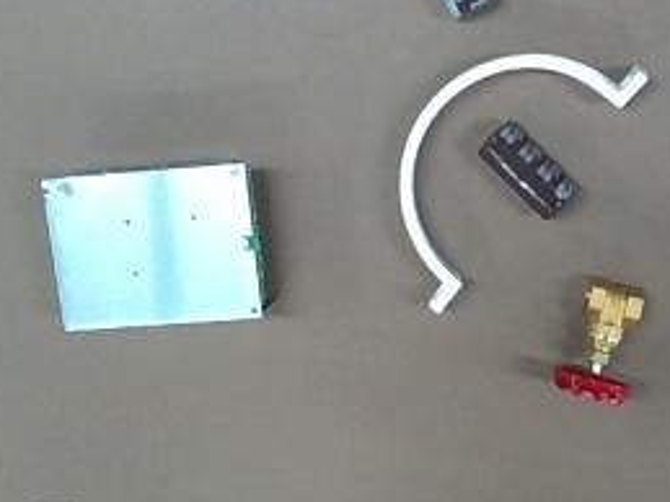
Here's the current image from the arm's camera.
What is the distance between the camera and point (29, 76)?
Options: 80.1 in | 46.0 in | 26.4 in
26.4 in
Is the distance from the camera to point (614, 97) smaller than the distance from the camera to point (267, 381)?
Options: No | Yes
Yes
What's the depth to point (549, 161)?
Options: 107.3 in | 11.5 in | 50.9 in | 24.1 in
24.1 in
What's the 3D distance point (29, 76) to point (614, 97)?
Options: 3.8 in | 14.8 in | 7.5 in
14.8 in
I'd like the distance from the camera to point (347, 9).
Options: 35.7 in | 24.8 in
24.8 in
